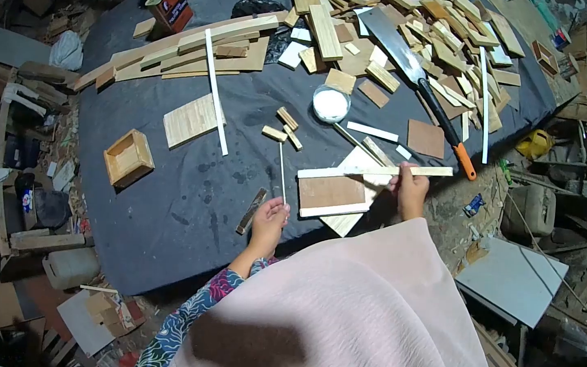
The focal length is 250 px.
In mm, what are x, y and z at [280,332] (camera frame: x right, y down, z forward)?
(-13, 138, 203)

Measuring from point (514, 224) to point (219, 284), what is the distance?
65.21 inches

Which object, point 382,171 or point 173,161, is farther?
point 173,161

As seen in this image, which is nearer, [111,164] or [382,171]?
[382,171]

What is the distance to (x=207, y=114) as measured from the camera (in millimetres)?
598

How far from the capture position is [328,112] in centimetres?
56.3

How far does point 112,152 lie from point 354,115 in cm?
65.7

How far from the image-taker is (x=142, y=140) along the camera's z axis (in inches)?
22.33

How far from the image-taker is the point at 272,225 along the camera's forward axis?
1.484ft

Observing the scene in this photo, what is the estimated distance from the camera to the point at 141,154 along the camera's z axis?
0.56 meters

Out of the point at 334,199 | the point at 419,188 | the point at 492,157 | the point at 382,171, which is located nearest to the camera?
the point at 419,188

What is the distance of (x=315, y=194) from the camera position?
559 mm

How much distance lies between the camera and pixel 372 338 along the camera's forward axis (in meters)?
0.19

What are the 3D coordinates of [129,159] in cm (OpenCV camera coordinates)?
(-46.2, -7.1, 59.3)

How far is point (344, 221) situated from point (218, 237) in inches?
11.71

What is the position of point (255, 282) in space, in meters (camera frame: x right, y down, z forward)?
(-0.042, 0.106, 0.255)

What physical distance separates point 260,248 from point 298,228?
161 millimetres

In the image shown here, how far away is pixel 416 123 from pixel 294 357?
608mm

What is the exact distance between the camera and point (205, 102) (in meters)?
0.60

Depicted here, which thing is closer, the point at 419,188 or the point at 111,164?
the point at 419,188

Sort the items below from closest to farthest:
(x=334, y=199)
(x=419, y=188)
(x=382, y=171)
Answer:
1. (x=419, y=188)
2. (x=382, y=171)
3. (x=334, y=199)

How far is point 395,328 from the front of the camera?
0.650 feet

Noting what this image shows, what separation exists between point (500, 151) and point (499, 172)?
0.14 meters
